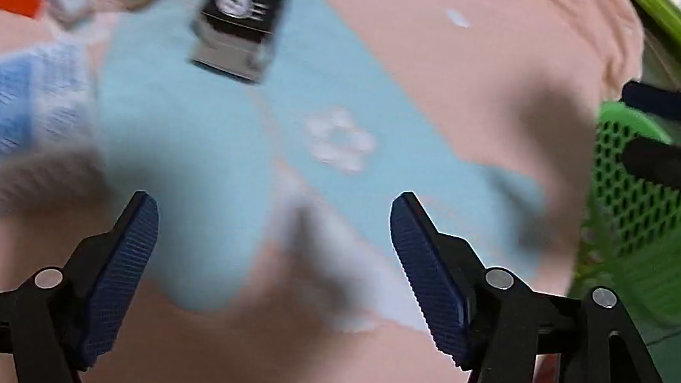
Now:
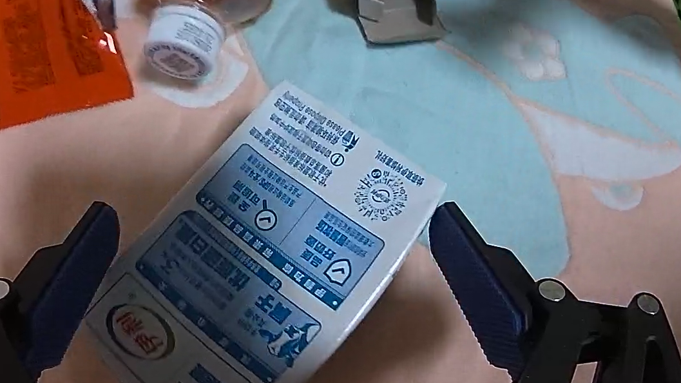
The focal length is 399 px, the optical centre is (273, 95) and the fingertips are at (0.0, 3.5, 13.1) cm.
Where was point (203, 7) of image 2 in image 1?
out of view
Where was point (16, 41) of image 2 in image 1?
out of view
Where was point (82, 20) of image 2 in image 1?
out of view
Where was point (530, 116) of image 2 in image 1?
[282, 181]
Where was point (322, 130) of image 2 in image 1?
[65, 65]
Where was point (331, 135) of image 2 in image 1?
[66, 70]
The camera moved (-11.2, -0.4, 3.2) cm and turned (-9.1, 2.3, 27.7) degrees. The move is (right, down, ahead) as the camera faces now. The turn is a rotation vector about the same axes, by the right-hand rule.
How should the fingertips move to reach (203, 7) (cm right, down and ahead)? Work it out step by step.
In image 1: out of view, so can't triangulate
Estimated depth ≈ 15.5 cm
Right of the camera = (x - centre x) × depth / focal length = (203 - 273) × 15.5 / 399 = -2.7 cm
Down from the camera = (y - centre y) × depth / focal length = (7 - 95) × 15.5 / 399 = -3.4 cm
Offset = (right, down, depth) - fingertips = (-2.7, -3.4, 15.5) - (0.0, 3.5, 13.1) = (-2.7, -6.9, 2.4) cm
Between the fingers? no
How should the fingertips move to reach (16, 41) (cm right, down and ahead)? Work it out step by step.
In image 1: out of view, so can't triangulate
Estimated depth ≈ 17.4 cm
Right of the camera ≈ -13.3 cm
Down from the camera ≈ -2.8 cm
Offset = (right, down, depth) - fingertips = (-13.3, -2.8, 17.4) - (0.0, 3.5, 13.1) = (-13.3, -6.3, 4.3) cm
Between the fingers? no
